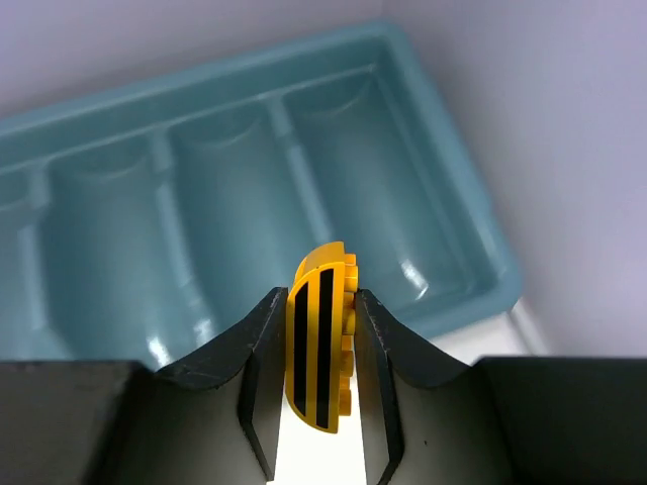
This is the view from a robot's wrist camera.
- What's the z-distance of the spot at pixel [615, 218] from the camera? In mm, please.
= 272
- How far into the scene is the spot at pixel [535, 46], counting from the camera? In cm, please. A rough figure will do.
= 27
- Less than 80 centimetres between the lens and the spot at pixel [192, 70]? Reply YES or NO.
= YES
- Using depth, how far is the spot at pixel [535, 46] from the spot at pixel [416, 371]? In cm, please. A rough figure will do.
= 29
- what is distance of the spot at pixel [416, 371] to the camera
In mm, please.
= 73
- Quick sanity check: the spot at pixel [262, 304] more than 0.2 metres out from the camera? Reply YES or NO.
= NO
